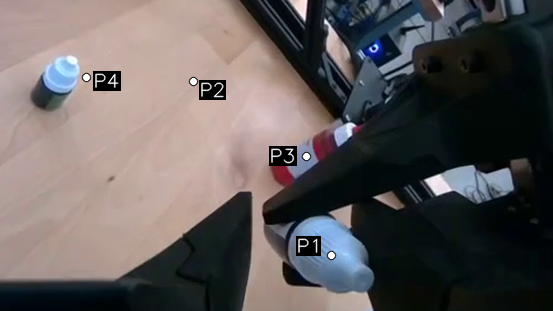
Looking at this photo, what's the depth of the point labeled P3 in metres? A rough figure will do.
approximately 0.35 m

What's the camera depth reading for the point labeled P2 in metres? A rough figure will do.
approximately 0.34 m

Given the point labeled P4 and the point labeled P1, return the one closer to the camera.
the point labeled P1

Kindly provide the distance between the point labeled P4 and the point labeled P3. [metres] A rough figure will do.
approximately 0.20 m

